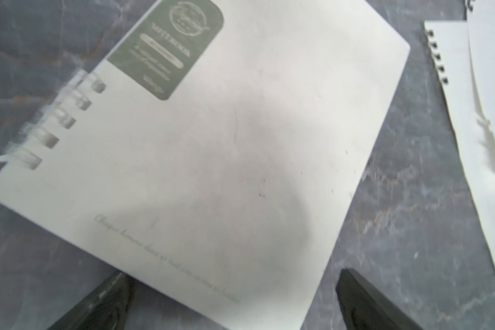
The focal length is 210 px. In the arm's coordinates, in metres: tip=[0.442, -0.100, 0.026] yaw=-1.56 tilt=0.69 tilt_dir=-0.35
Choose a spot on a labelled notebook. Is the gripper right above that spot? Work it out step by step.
Labelled notebook: at (196, 178)
Where the gripper would land: (222, 274)
Offset right in the picture: about -0.015 m
Offset up in the picture: about 0.046 m
Picture right, in the arm's axes = (cos(yaw), sin(yaw)) = (cos(-1.56), sin(-1.56)) = (0.011, -1.000)
Picture up, in the arm's axes = (-sin(yaw), cos(yaw)) = (1.000, 0.011)
Move = offset right * picture right + offset up * picture up = -0.015 * (0.011, -1.000) + 0.046 * (1.000, 0.011) = (0.046, 0.016) m
Target = tip + move = (0.442, -0.100) + (0.046, 0.016) = (0.488, -0.084) m
Length of the move = sqrt(0.046^2 + 0.016^2) = 0.049 m
Lined up (within 0.02 m)? 0.049 >= 0.02, so no
